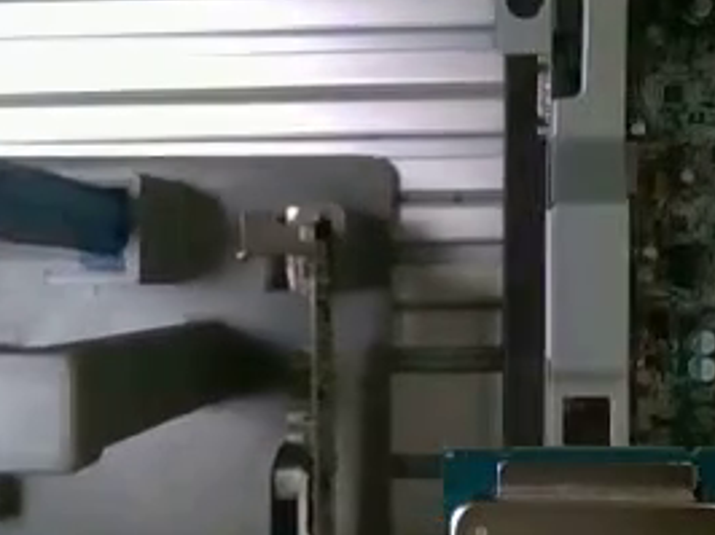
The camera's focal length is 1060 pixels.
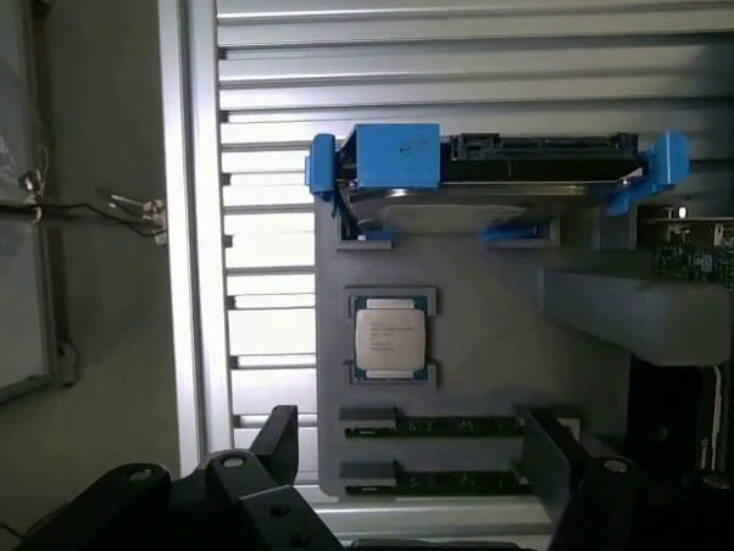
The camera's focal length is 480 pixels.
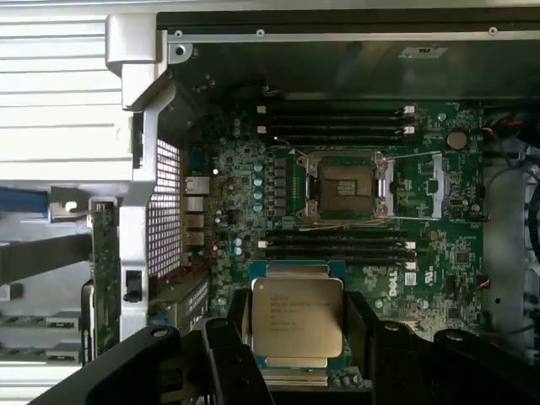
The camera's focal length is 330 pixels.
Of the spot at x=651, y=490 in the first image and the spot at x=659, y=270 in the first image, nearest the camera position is the spot at x=651, y=490 in the first image.
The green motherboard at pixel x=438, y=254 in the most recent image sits 347 mm from the camera.
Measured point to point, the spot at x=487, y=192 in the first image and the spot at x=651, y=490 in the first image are 256 mm apart.
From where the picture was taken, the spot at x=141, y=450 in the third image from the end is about 404 mm away.
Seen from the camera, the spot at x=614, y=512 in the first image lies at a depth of 135 mm.
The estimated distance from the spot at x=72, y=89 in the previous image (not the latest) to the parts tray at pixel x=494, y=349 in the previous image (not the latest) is 1219 mm.
